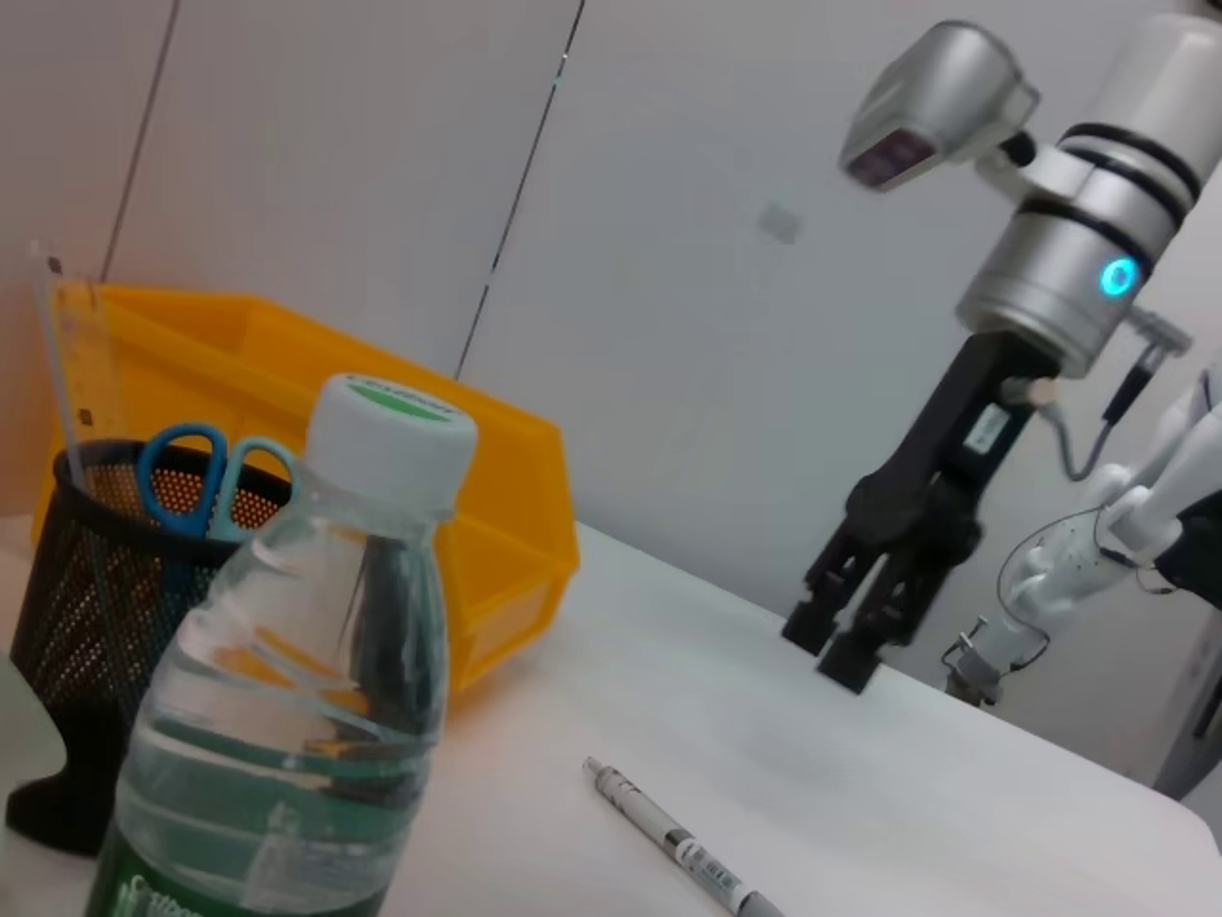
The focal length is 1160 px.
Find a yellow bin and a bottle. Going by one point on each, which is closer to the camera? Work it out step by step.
Yellow bin: at (480, 554), depth ≈ 57.0 cm
Bottle: at (289, 726), depth ≈ 21.5 cm
Comparison: 21.5 < 57.0
Answer: bottle
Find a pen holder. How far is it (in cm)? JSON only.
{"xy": [96, 612], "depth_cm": 33.2}
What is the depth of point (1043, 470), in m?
2.397
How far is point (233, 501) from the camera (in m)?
0.393
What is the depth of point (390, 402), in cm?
21.9
